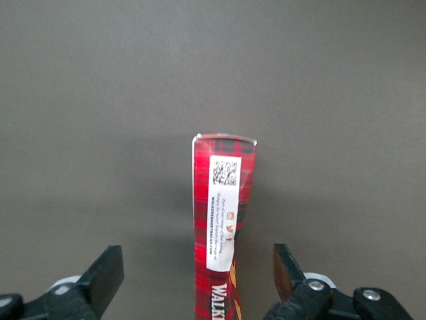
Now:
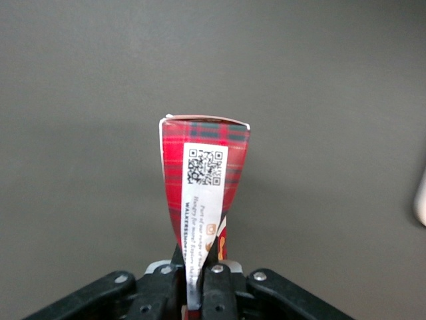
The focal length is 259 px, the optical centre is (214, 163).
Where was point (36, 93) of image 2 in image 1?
[67, 103]
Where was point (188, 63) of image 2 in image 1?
[233, 67]
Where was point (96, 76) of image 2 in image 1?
[130, 84]
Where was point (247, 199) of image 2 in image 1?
[297, 222]
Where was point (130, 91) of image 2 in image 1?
[168, 100]
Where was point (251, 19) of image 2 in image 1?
[304, 17]
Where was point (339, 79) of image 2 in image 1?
[408, 82]
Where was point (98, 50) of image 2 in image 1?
[134, 55]
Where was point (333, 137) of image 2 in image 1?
[399, 151]
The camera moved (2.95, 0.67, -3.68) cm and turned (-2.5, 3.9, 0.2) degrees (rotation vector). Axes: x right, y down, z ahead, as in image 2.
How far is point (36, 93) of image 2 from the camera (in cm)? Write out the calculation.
Same point in image 1: (67, 103)
Lens distortion: small
Without the rotation = (67, 103) rotated by (2.5, -3.9, -0.2) degrees = (41, 89)
Disparity in x = 41 - 36 = 5 px, too small to triangulate
Estimated depth ≈ 27.2 cm
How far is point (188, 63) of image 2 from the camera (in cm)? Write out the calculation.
Same point in image 1: (233, 67)
Lens distortion: small
Without the rotation = (233, 67) rotated by (2.5, -3.9, -0.2) degrees = (215, 54)
Disparity in x = 215 - 188 = 27 px
Pixels from centre = 215 - 214 = 1 px
Depth = (focal length × move right - pixels from centre × move ahead) / disparity = (259 × 2.95 - 1 × (-3.68)) / 27 = (764.05 - (-3.68)) / 27 = 767.73 / 27 = 28.4 cm
